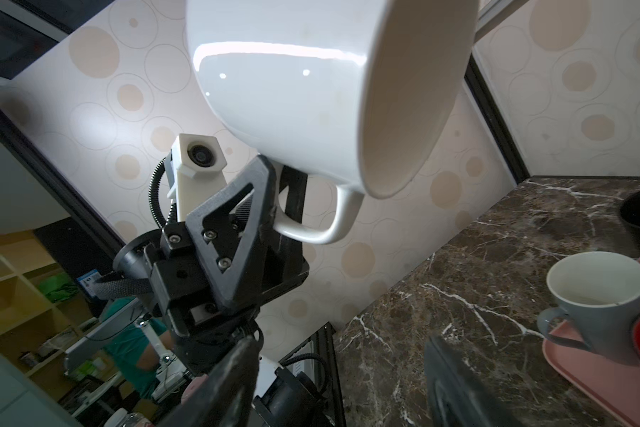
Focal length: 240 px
Question: Which way, and how far, should the hand shift sideways to be centered on the pink tray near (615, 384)? Use a full sentence.
Answer: The arm's lateral step to align the jaws with the pink tray is 0.306 m to the right.

Question: Which way, and how far, should the hand shift sideways to be centered on the white mug near (328, 80)? Use a full sentence.
Answer: The arm's lateral step to align the jaws with the white mug near (328, 80) is 0.004 m to the left.

